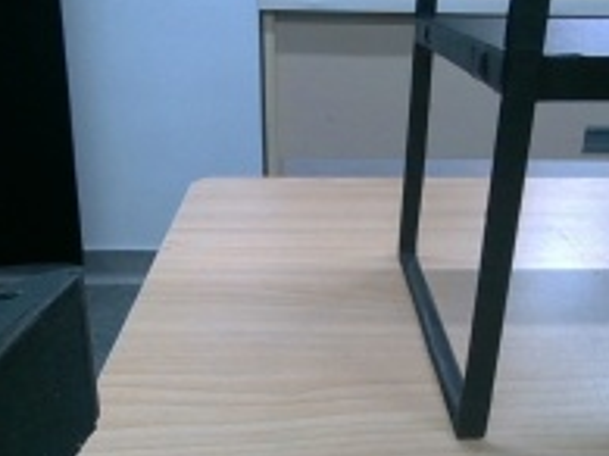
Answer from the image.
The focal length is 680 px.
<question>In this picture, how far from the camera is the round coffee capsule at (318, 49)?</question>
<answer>Can't see any round coffee capsule.</answer>
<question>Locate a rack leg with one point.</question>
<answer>(495, 238)</answer>
